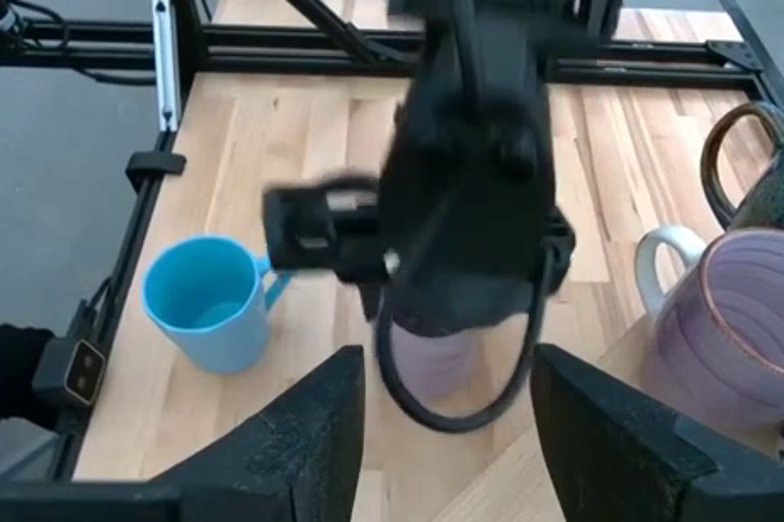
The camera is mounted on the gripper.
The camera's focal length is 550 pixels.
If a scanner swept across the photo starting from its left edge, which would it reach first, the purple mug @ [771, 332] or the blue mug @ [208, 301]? the blue mug
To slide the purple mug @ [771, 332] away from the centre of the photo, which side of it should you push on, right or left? left
